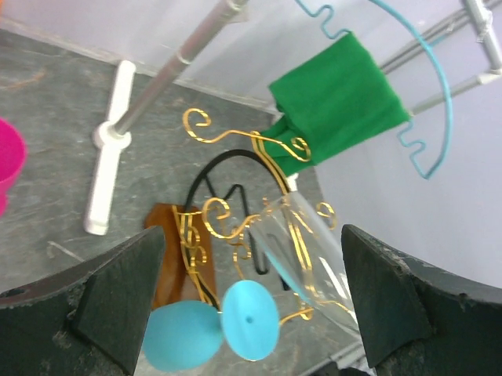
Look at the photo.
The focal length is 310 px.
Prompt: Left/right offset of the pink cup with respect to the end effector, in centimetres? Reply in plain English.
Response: It comes to 26.6 cm left.

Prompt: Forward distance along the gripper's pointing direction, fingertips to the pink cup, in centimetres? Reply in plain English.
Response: I'd say 17.1 cm.

